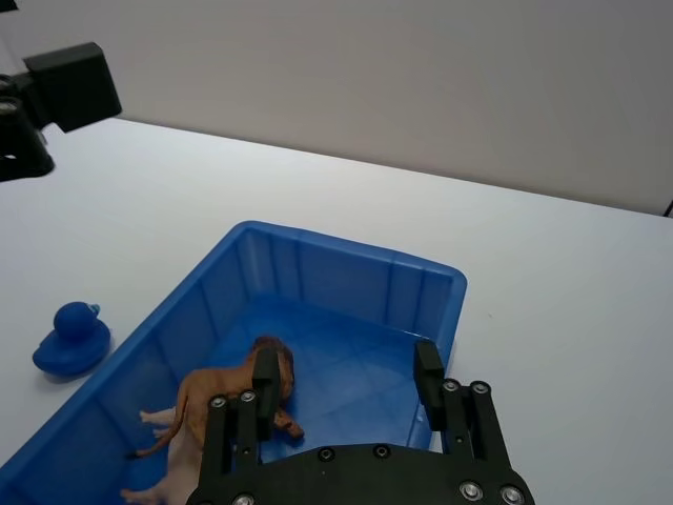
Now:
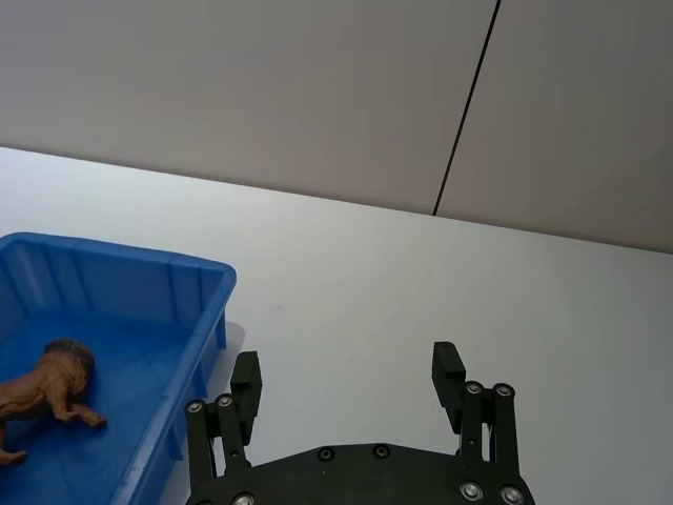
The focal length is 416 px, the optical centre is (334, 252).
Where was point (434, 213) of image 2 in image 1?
[666, 213]
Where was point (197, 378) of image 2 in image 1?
hidden
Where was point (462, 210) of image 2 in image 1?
out of view
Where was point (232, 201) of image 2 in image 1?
[423, 191]
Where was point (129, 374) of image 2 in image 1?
[344, 372]
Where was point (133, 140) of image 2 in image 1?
[324, 126]
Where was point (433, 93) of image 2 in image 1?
out of view
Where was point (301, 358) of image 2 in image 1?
[523, 380]
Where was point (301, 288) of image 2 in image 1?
[512, 296]
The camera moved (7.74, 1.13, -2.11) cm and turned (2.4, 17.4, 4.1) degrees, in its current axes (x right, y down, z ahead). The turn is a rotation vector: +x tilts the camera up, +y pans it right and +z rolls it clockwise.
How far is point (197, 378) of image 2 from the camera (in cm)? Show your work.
Same point in image 1: hidden, so can't triangulate
Depth by eye ≈ 27.9 cm
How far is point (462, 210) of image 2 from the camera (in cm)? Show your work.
Same point in image 1: out of view, so can't triangulate
Depth by eye ≈ 56.0 cm
